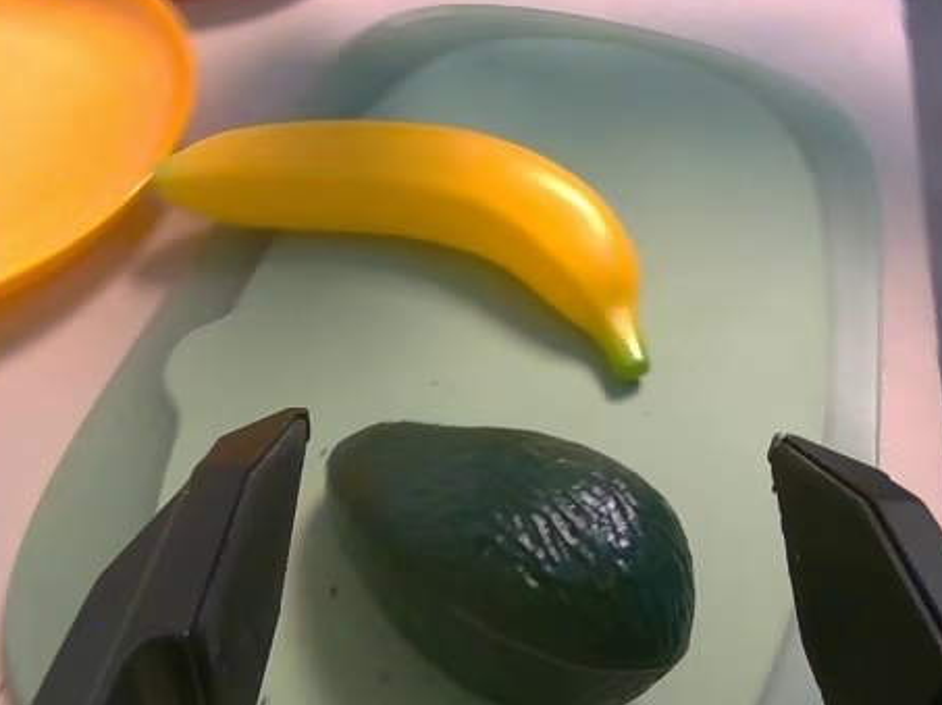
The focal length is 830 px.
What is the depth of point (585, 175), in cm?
30.4
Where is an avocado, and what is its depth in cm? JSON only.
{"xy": [514, 560], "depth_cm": 16.3}
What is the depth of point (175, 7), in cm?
35.2
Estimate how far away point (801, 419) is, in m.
0.249
